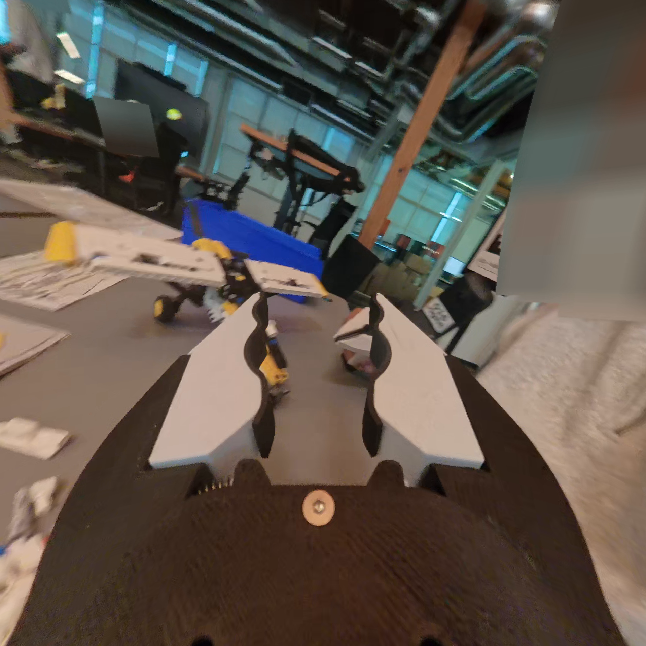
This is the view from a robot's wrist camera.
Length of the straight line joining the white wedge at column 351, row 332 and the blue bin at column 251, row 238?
35.3 cm.
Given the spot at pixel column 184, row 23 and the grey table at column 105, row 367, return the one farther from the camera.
The spot at pixel column 184, row 23.
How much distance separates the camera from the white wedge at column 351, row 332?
26.1 cm.
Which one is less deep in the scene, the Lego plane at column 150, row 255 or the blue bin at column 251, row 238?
The Lego plane.
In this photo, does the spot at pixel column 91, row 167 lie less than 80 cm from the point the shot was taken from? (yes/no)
No.
